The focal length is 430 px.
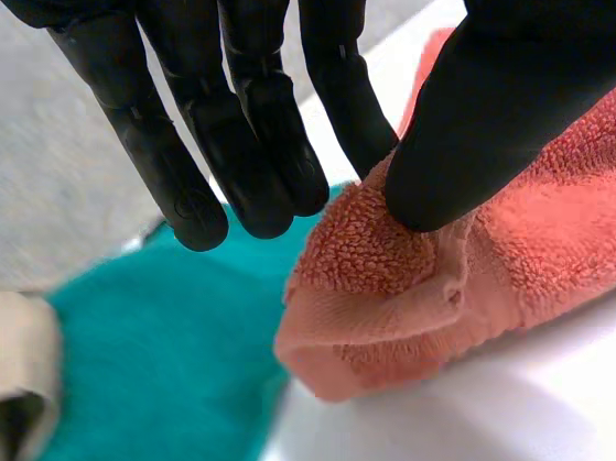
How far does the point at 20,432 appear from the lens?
19.2cm

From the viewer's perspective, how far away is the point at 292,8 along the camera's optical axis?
2.208ft

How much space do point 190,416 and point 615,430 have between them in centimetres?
16.3

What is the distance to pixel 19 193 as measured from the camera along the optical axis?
54.7 centimetres

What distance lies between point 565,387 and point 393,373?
0.059m

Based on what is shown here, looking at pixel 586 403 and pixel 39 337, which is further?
pixel 39 337

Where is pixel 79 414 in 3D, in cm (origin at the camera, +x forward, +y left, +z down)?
(19.0, 10.1, 8.2)

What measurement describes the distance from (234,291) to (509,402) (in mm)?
161

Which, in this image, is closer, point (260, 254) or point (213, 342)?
point (213, 342)

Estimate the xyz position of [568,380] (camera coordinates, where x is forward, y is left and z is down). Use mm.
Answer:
(147, -91, 53)

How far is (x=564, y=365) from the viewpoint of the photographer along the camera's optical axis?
151 millimetres

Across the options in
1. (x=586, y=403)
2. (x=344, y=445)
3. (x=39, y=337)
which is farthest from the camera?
(x=39, y=337)

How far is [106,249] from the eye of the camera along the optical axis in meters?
0.606

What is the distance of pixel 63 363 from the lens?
20.8 cm

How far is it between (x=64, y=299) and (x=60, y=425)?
8.2cm

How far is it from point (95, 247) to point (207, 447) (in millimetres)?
492

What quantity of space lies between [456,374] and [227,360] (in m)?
0.113

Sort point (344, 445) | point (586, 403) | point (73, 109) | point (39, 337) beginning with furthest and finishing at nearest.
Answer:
point (73, 109) → point (39, 337) → point (344, 445) → point (586, 403)

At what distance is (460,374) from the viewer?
167 millimetres

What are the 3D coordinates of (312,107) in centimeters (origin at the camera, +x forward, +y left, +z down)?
(64.9, -0.7, -18.3)

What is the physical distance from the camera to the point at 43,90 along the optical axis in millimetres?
541

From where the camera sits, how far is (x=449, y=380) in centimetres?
16.8

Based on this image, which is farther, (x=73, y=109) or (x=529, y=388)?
(x=73, y=109)
